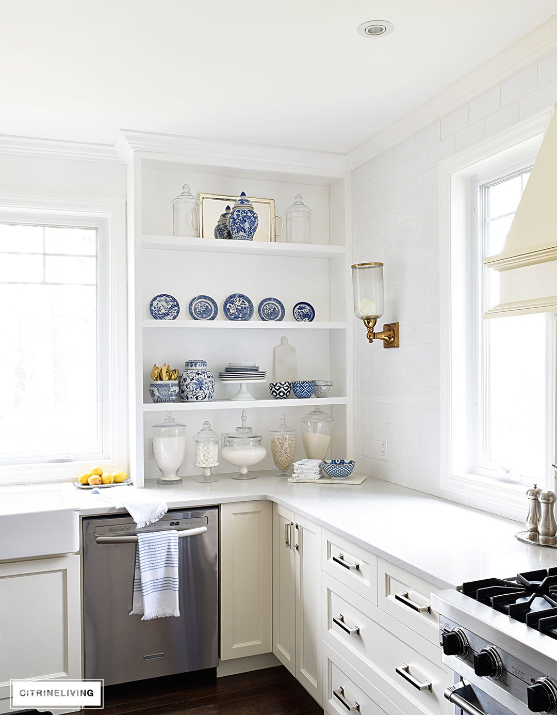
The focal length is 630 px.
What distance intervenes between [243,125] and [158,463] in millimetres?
1754

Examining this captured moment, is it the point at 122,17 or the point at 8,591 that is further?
the point at 8,591

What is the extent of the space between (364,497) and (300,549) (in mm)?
388

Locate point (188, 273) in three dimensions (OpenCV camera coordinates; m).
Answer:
(-0.50, -0.47, 3.51)

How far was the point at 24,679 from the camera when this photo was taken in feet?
8.66

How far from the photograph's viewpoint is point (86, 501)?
9.33 ft

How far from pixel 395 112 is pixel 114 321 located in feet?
5.89

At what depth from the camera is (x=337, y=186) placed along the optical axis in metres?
3.71

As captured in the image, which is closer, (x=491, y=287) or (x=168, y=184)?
(x=491, y=287)

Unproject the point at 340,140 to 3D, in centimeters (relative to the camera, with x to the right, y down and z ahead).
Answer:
(33, -114, 329)

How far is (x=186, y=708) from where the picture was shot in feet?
9.00

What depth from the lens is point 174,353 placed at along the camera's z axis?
347 centimetres

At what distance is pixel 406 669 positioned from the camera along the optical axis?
1953 mm

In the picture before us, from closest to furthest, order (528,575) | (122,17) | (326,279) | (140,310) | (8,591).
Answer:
(528,575), (122,17), (8,591), (140,310), (326,279)

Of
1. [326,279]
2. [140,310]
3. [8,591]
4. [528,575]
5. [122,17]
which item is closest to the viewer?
[528,575]

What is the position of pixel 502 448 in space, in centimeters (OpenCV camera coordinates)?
(94, 38, 262)

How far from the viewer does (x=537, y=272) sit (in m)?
1.76

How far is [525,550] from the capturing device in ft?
6.68

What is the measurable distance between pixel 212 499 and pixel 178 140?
1.82 m

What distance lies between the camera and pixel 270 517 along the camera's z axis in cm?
301

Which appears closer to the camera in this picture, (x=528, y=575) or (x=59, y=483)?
(x=528, y=575)

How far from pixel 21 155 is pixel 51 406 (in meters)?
1.32

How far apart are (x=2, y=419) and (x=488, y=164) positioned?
2.67m
